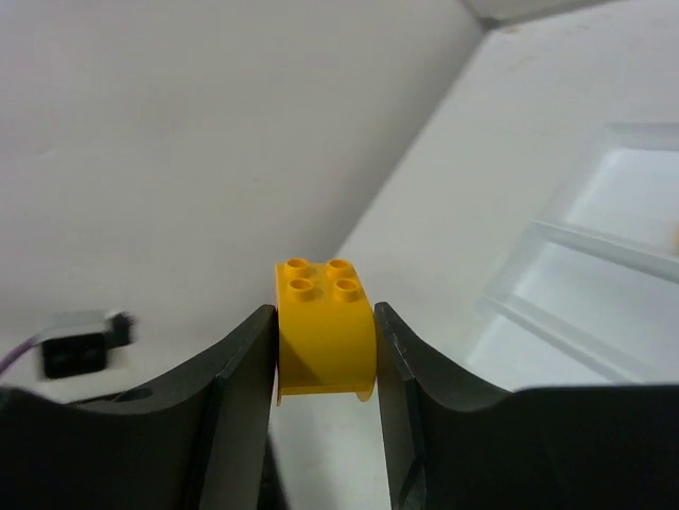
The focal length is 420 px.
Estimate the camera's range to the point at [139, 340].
72.8 centimetres
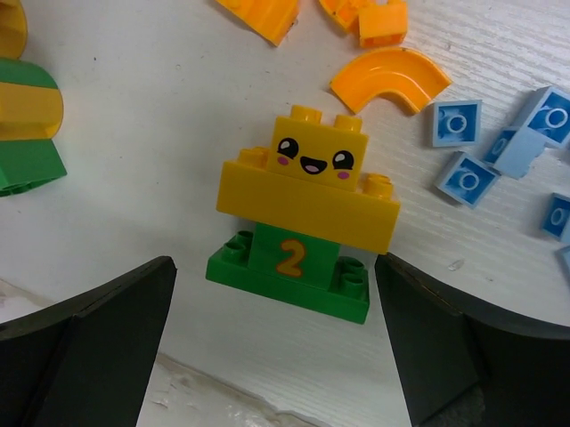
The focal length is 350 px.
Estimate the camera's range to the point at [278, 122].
11.8 centimetres
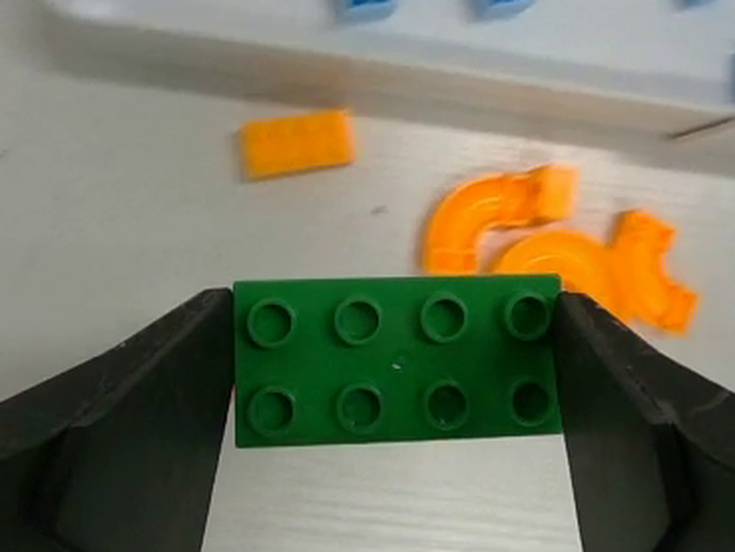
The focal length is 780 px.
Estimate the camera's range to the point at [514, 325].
14.3 centimetres
